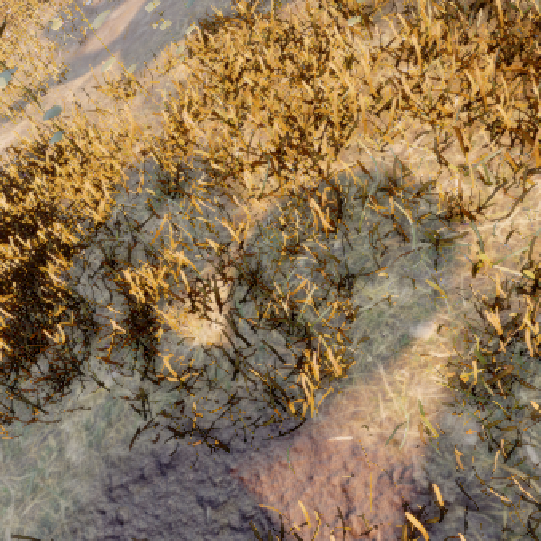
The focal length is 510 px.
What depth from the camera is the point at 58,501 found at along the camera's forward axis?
15.0ft

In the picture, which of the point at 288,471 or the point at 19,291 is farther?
the point at 19,291

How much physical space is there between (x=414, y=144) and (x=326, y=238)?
4.08 feet

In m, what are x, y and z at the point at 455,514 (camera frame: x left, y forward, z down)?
(-1.22, 3.40, 1.64)

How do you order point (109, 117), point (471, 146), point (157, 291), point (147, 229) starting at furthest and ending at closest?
point (109, 117)
point (147, 229)
point (157, 291)
point (471, 146)

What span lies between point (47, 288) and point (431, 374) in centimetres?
484

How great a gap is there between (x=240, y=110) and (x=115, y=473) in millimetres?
4238

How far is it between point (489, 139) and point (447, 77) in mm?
970

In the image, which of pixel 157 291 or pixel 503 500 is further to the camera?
pixel 157 291

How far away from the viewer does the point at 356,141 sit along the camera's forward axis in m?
5.18

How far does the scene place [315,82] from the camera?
5.74 metres

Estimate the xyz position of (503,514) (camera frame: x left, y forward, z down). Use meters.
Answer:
(-1.48, 3.31, 1.58)

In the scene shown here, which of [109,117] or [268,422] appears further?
[109,117]

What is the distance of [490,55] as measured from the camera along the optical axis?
5421 mm

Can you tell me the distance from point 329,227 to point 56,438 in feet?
11.4

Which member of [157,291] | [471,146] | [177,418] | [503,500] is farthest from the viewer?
[157,291]

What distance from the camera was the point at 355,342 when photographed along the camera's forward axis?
4.40m

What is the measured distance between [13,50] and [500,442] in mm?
14606

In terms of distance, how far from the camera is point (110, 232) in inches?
248

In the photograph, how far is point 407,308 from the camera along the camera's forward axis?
439cm

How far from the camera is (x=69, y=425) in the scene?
5.04m

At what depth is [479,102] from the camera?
5.17m

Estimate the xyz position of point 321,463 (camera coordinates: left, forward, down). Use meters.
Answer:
(-0.39, 3.93, 1.52)
